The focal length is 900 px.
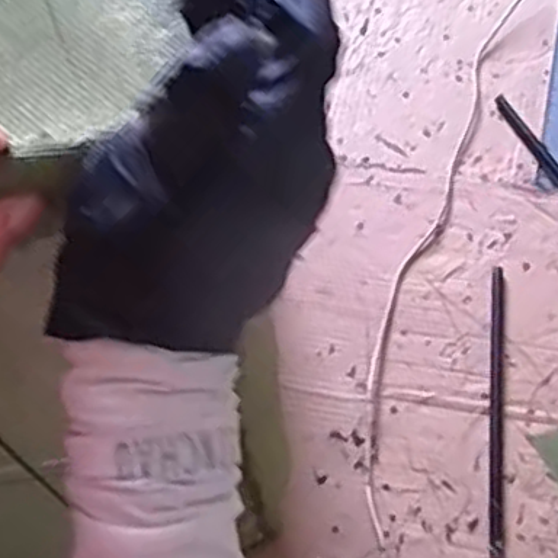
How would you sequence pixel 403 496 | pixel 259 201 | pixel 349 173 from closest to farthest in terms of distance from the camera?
pixel 259 201 < pixel 403 496 < pixel 349 173

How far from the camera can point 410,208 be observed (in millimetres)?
903

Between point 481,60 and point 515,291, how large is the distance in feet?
0.96

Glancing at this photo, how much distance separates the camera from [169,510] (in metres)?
0.28

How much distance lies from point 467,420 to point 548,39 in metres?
0.46

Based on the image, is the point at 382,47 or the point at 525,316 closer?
the point at 525,316

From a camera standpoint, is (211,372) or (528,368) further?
(528,368)

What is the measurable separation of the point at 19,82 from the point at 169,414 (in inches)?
4.57

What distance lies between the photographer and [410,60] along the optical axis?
1.00 metres

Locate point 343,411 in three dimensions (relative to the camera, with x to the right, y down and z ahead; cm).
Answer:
(5.9, 12.0, 81.1)

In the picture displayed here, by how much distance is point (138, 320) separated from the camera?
271 mm

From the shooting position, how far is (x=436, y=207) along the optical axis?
901mm

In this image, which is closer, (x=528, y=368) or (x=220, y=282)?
(x=220, y=282)

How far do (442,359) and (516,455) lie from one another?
108mm

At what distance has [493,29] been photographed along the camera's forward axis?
1.01 m

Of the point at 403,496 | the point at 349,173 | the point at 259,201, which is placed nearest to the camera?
the point at 259,201

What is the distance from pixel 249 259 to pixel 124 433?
0.217 ft

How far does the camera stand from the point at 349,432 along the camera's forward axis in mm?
802

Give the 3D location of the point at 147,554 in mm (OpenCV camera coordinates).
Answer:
(-40, 84, 278)

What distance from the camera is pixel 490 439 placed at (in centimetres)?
78.1

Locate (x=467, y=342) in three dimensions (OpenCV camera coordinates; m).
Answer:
(0.176, 0.059, 0.833)

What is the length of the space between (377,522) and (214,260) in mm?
546

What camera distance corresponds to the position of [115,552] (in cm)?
27.8
